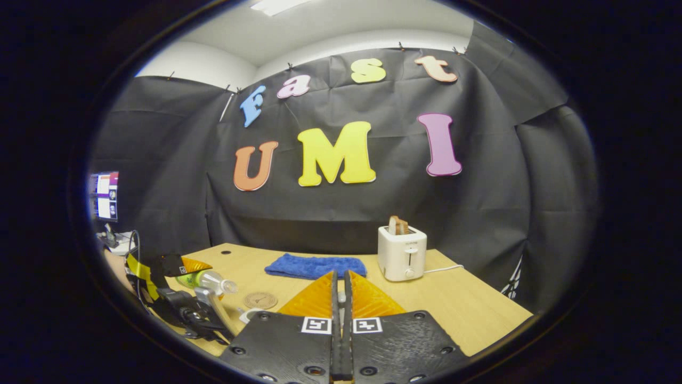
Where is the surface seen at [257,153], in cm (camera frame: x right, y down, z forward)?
(-47.9, -26.4, 84.5)

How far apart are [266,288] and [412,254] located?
43.1 centimetres

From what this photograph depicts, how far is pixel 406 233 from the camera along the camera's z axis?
493mm

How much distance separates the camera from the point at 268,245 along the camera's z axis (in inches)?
30.64

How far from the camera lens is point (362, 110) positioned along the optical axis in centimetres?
72.2

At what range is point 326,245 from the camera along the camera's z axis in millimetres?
713

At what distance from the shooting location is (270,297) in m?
0.349

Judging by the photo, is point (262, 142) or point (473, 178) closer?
point (473, 178)

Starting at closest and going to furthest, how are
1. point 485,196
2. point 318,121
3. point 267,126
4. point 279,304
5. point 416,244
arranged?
point 279,304 < point 416,244 < point 485,196 < point 318,121 < point 267,126

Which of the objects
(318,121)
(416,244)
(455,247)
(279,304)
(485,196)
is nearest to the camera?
(279,304)

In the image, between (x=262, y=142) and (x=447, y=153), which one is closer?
(x=447, y=153)

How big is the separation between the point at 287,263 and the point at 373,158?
575mm

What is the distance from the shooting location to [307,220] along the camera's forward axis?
2.371ft

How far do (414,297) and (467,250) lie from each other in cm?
39.0

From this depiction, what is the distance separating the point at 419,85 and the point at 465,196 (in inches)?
25.09

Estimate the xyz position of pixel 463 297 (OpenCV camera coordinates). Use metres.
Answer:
(0.290, 0.278, 0.265)

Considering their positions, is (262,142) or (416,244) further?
(262,142)

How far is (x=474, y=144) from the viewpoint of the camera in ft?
1.679

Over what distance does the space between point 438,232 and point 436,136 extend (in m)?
0.435

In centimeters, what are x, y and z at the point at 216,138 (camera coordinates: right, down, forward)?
(-96.0, -48.7, 96.6)

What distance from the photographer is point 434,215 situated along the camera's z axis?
59.9 cm

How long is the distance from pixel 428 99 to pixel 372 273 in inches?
33.62

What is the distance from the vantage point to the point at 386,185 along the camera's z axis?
0.648 m
